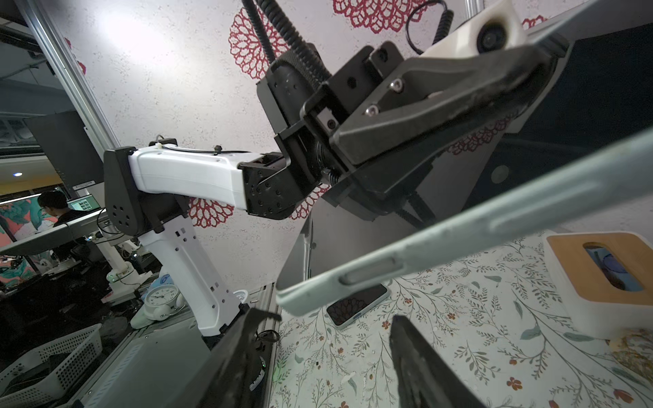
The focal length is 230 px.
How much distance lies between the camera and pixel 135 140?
0.638 metres

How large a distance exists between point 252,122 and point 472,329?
2.208 feet

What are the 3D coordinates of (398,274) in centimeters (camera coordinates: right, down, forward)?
(2.3, 2.1, 6.9)

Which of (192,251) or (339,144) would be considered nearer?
(339,144)

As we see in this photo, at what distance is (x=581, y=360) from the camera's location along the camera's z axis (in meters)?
0.316

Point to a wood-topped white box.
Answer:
[600,279]

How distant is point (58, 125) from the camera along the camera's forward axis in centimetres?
64.0

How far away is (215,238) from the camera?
0.726 m

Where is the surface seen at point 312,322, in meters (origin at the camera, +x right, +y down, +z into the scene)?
(-0.027, 0.279, 0.555)

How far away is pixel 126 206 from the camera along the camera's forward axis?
317mm

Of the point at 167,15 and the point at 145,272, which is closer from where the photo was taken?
the point at 167,15

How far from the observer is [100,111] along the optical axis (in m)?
0.613

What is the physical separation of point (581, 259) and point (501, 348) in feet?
0.660

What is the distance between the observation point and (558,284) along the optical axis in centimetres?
41.0

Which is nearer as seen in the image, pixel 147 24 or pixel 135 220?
pixel 135 220

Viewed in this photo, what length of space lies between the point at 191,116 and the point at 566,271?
2.870 ft

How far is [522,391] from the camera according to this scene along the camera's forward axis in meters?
0.308

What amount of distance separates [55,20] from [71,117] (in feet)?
0.737
